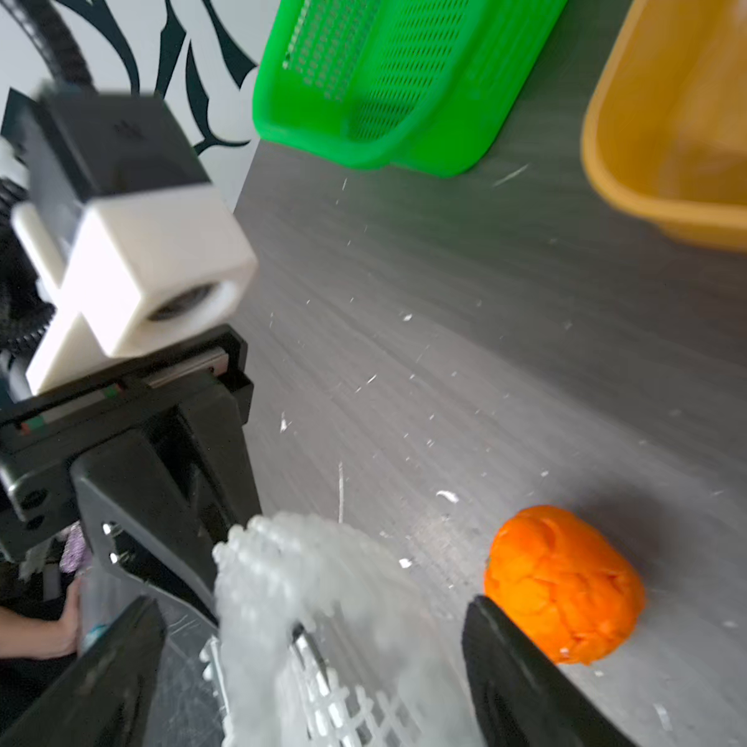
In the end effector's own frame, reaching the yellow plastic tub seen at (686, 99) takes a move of 0.187 meters right, 0.111 meters up and 0.190 meters forward.
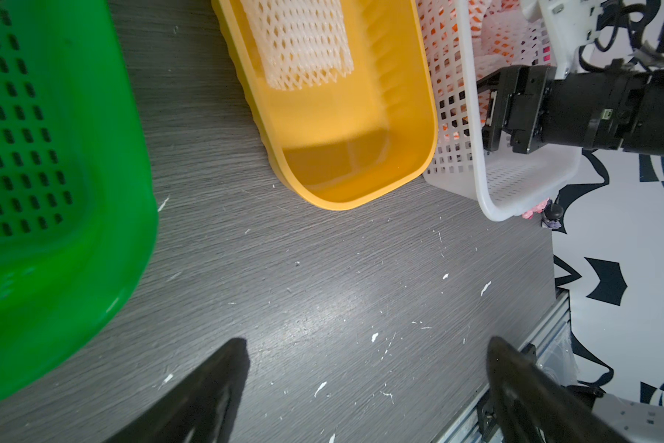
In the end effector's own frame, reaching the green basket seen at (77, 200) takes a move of 0.175 meters left, 0.026 meters up and 0.077 meters forward.
